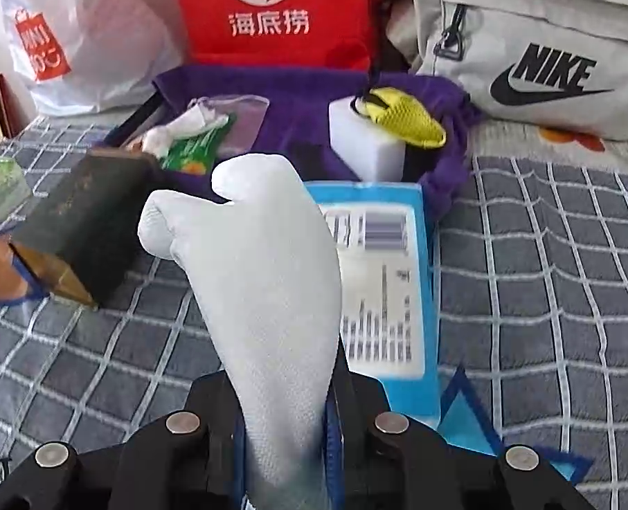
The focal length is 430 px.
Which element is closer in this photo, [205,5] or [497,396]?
[497,396]

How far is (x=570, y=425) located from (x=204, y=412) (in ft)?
0.715

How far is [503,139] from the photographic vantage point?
15.87 inches

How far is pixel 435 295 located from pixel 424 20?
0.303 m

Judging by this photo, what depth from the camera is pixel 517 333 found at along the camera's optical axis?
254mm

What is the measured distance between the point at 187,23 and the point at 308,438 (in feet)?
1.656

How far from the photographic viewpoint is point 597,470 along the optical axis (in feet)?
0.604

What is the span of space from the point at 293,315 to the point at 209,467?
0.042m

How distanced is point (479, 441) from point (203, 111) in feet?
1.251

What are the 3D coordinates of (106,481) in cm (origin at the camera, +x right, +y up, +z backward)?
(-3.8, -4.3, -6.5)

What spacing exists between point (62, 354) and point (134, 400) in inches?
2.90

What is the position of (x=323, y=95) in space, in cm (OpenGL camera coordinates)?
(1.2, 17.8, -45.3)

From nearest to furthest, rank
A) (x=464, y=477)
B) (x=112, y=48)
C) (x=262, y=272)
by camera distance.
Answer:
(x=464, y=477) < (x=262, y=272) < (x=112, y=48)

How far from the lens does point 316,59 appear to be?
1.466 ft

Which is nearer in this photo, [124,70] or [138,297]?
[138,297]

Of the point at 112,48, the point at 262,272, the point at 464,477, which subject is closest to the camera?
the point at 464,477

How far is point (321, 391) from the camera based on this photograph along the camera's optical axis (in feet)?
0.313

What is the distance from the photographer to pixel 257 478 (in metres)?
0.087

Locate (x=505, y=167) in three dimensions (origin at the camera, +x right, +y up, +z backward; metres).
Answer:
(0.180, 0.079, -0.364)

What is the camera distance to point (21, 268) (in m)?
0.324

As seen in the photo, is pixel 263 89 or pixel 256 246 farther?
pixel 263 89

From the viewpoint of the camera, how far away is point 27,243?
0.849 ft

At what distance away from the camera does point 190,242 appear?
0.107 m
